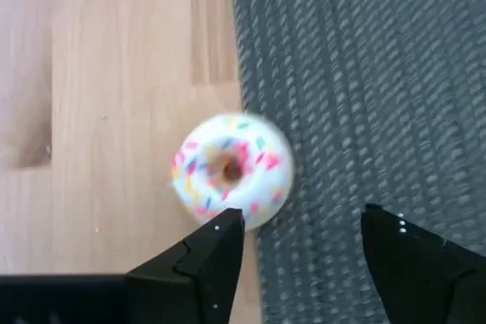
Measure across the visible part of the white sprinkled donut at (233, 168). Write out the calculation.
Physical size ≈ 4.8 cm
Opposite edges: (173, 160), (292, 179)
Size in the image = √((292 − 173)² + (179 − 160)²) = 121 px
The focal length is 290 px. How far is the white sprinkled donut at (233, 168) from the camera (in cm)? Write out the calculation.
Depth = focal length × physical size / size in the image = 290 × 4.8 / 121 = 11.5 cm
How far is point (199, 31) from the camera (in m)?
0.142
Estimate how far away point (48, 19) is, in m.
0.145
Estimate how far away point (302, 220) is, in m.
0.128
